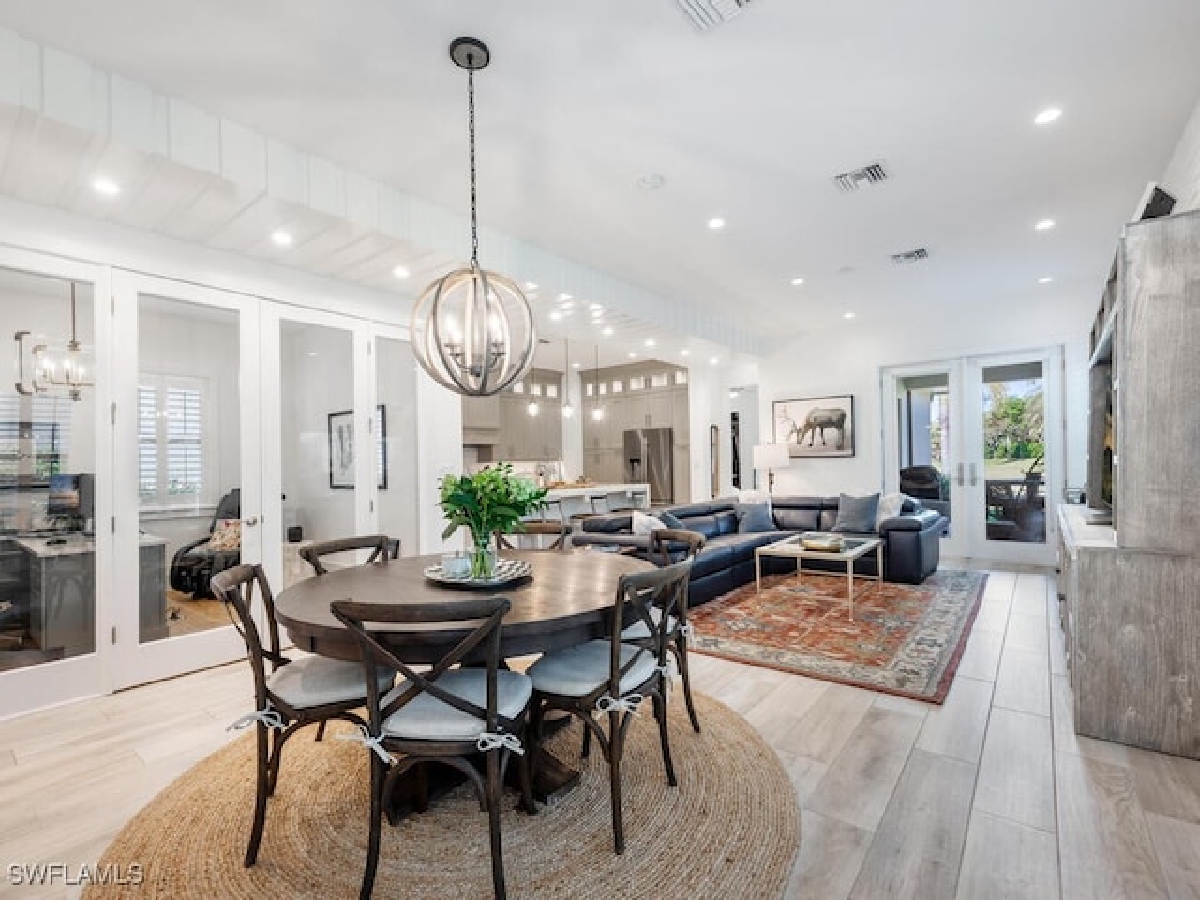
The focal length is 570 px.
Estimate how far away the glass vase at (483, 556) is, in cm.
230.0
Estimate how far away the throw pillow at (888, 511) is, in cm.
594.1
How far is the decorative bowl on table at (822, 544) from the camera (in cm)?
501.6
